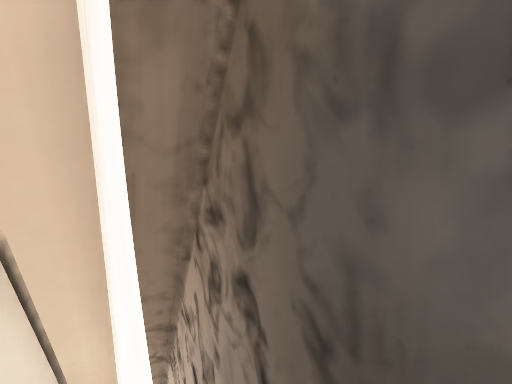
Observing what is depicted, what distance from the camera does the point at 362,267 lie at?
9.9cm

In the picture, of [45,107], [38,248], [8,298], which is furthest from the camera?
[8,298]

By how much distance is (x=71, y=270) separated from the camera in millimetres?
314

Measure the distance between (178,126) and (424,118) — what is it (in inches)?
5.76

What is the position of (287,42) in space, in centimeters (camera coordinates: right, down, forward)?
(1.0, -4.8, 12.1)

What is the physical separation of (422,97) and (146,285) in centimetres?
28.5

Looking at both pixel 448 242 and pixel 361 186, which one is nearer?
pixel 448 242

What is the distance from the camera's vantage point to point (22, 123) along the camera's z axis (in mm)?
202

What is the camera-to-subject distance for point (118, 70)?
166 millimetres

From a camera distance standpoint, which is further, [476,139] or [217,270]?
[217,270]

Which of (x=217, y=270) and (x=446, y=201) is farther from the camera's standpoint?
(x=217, y=270)

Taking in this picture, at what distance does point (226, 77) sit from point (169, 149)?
0.057m

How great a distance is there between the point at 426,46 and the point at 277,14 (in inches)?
2.58

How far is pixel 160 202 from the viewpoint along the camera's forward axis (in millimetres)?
241

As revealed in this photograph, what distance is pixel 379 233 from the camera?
91mm

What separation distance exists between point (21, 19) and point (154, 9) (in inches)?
2.47

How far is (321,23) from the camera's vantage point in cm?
10.4

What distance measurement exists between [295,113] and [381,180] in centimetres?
4.3

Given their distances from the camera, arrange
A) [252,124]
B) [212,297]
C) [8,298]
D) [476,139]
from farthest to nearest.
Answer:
[8,298] → [212,297] → [252,124] → [476,139]

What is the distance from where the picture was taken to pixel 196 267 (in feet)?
0.898

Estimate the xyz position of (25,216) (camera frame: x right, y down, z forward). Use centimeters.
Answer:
(-15.2, 1.6, 25.2)

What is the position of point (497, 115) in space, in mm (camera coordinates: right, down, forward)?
(39, -12, 62)

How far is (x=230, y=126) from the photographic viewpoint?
0.583 feet
